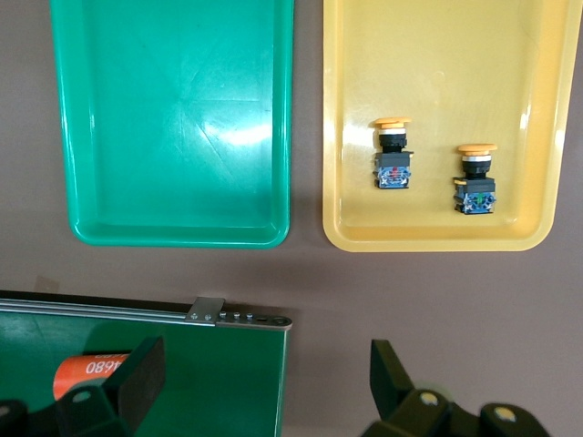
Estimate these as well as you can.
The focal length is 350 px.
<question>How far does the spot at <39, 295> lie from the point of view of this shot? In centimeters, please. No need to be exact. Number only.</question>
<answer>44</answer>
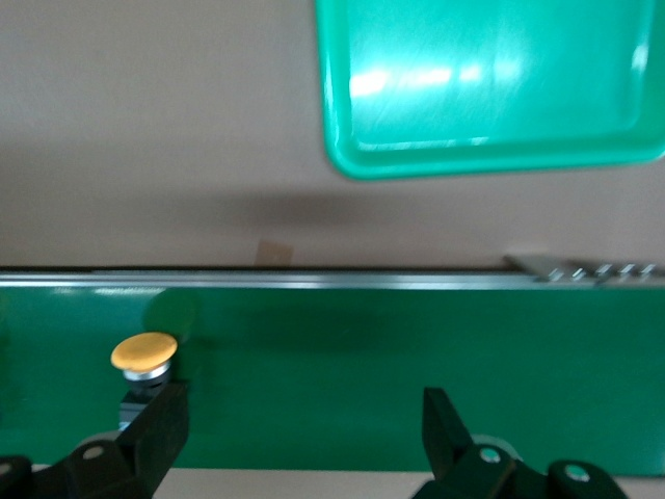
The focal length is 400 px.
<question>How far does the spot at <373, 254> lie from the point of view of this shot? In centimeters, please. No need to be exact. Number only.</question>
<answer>33</answer>
